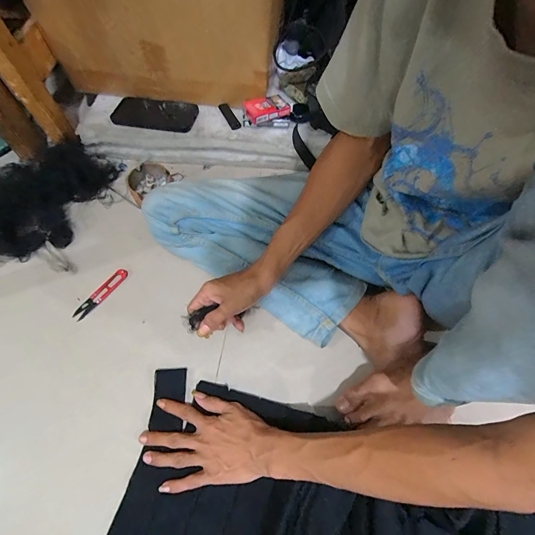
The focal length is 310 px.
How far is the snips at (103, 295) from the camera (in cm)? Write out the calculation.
Endpoints: (75, 318), (126, 270)
Physical size ≈ 12.0 cm
Size in pixels = √((126 − 75)² + (318 − 270)²) = 70 px
Depth = focal length × physical size ÷ size in pixels = 310 × 12.0 ÷ 70 = 53.1 cm
